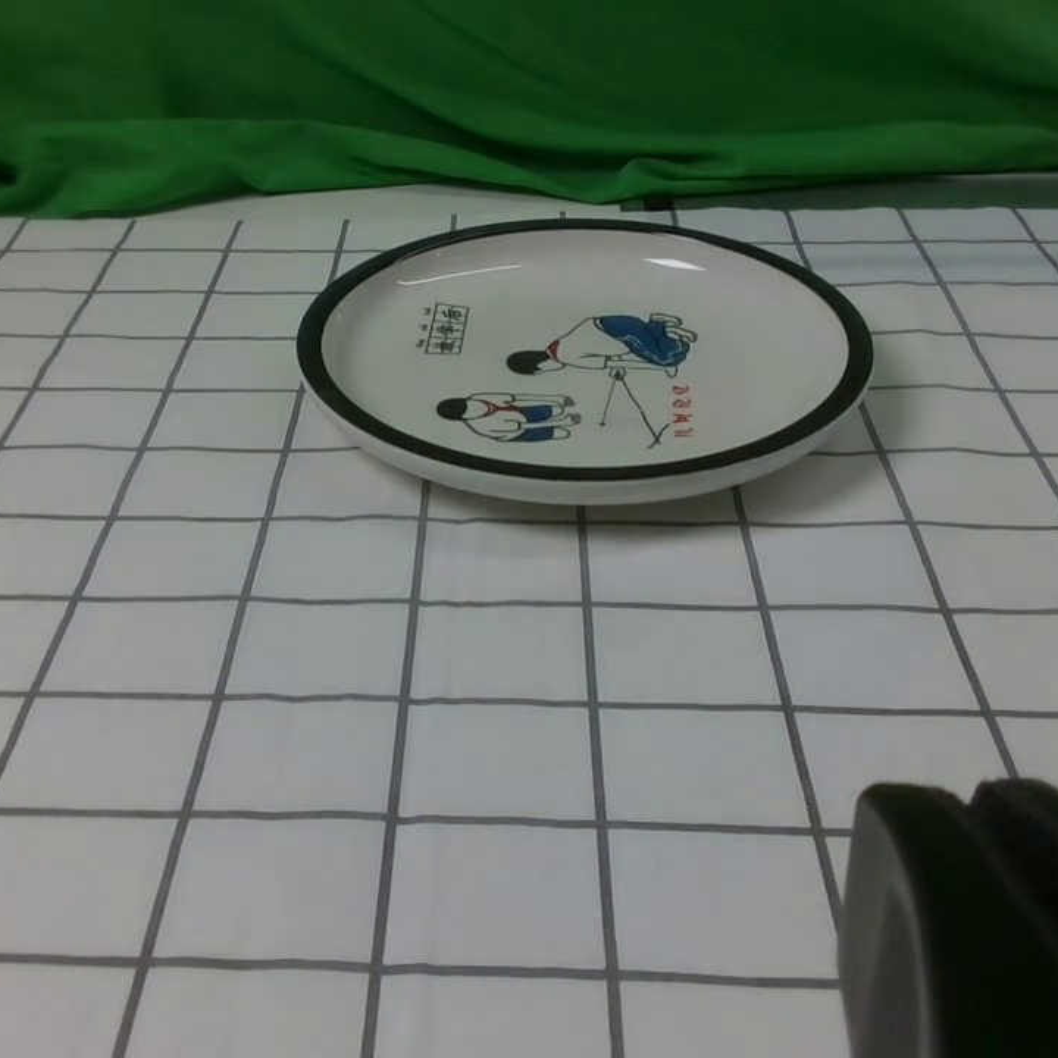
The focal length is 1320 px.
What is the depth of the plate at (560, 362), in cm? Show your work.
Physical size ≈ 18.4 cm
Edge pixels: (299, 362), (872, 362)
Size in pixels = 872 − 299 = 573 px
Depth = focal length × physical size / size in pixels = 1320 × 18.4 / 573 = 42.4 cm
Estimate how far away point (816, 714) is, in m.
0.325
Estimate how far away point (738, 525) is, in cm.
39.0
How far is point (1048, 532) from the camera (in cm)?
38.3
